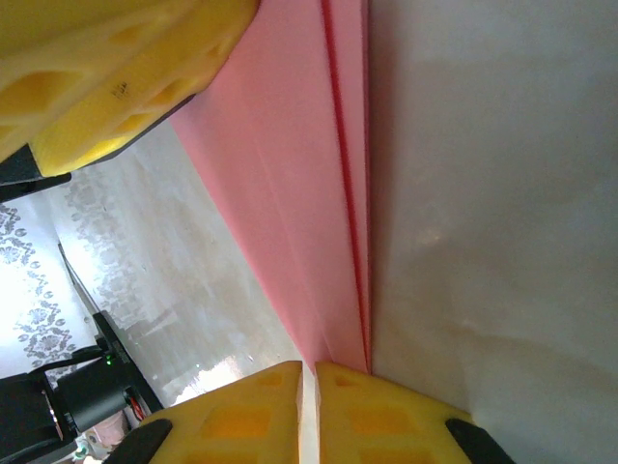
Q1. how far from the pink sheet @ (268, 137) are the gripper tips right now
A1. That's about 0.058 meters.

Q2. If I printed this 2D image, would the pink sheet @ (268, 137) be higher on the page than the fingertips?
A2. Yes.

